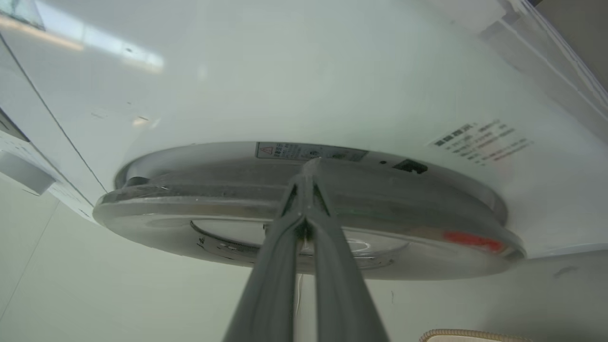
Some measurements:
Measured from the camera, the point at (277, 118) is 12.5 cm away.
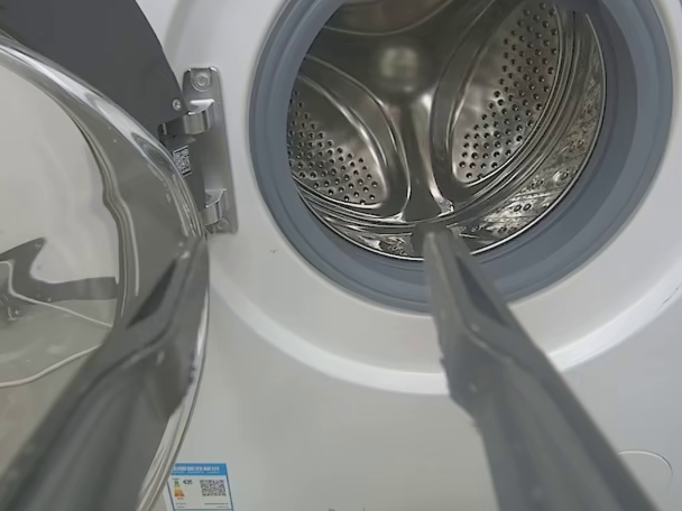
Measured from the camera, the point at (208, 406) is 55.3 cm away.
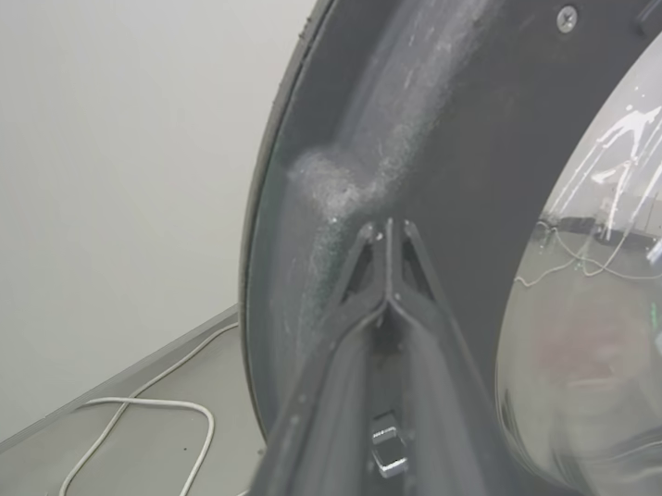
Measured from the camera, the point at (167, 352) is 90.7 cm away.
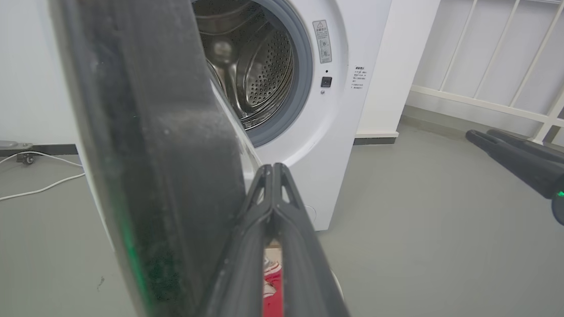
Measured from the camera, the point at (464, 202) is 101.8 cm away.
